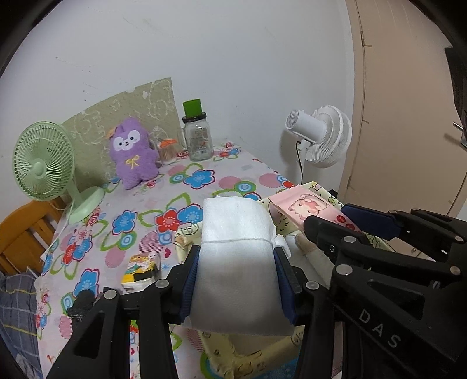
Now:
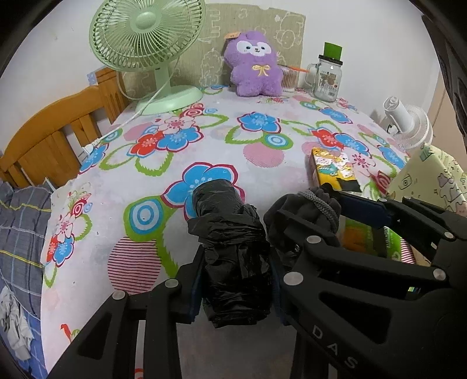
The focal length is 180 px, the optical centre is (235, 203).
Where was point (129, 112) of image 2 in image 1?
[63, 220]
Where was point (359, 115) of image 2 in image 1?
[236, 160]
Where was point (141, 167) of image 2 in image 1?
[66, 273]
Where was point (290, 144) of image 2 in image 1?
[133, 241]
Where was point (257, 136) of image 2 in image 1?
[117, 239]
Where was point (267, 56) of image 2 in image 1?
[135, 145]
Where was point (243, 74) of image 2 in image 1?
[121, 172]
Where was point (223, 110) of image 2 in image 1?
[108, 214]
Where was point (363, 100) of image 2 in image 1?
[265, 127]
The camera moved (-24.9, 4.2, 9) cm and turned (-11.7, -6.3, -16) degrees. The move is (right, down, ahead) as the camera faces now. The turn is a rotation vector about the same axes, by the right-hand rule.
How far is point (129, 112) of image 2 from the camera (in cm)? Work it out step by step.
Match in image 1: (63, 220)
Lens distortion: too large to triangulate
Estimated depth ≈ 35.3 cm
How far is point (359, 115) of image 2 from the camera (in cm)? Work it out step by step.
Match in image 1: (236, 160)
Lens distortion: too large to triangulate
Estimated depth ≈ 37.2 cm
